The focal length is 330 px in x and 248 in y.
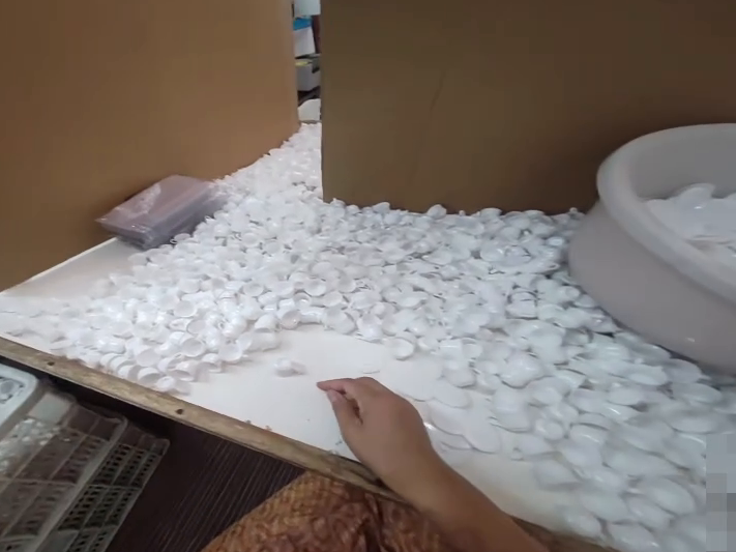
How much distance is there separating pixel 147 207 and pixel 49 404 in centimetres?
46.7

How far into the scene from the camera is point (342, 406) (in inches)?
12.28

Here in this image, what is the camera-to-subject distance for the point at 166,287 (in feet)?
1.424

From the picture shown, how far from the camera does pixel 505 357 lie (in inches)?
16.88

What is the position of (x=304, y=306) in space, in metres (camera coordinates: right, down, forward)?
(-0.085, 0.055, 0.442)

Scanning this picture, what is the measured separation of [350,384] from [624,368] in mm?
291

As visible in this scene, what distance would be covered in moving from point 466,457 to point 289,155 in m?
0.889

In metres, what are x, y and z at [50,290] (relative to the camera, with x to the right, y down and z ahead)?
(-0.497, 0.028, 0.397)

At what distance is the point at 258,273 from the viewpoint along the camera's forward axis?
0.446 meters

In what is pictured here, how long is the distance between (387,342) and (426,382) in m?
0.070

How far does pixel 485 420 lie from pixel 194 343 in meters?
0.335

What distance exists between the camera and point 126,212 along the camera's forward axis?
478 mm

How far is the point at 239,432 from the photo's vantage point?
288mm

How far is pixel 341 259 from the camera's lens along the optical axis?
0.510 m

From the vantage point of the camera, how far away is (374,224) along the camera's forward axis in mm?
601

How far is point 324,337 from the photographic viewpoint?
1.401ft

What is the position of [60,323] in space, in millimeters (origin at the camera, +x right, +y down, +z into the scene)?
(-433, 88, 359)

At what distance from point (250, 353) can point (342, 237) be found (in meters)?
0.272
